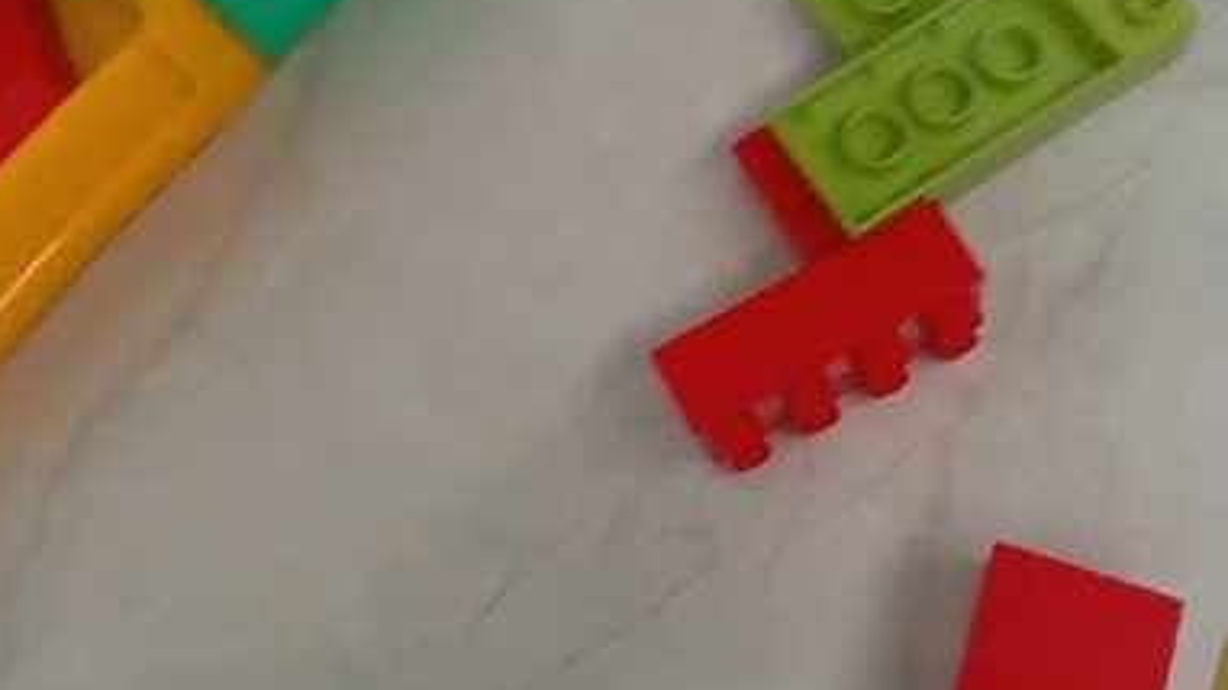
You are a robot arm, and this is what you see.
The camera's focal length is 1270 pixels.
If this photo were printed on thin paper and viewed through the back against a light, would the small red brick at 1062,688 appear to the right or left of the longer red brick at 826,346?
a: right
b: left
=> b
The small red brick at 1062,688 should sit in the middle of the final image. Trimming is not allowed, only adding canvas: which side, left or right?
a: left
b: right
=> b
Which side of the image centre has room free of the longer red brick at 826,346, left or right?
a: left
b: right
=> a
